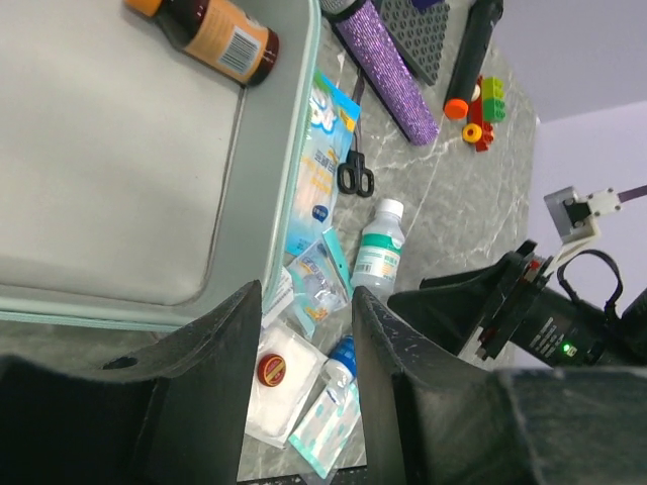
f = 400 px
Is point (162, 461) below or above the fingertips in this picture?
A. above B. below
B.
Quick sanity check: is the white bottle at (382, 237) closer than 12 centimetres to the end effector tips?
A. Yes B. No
B.
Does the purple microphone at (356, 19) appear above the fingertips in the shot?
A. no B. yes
B.
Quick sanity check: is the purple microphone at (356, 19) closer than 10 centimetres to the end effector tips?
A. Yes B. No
B.
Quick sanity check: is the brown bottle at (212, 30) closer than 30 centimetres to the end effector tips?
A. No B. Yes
B.
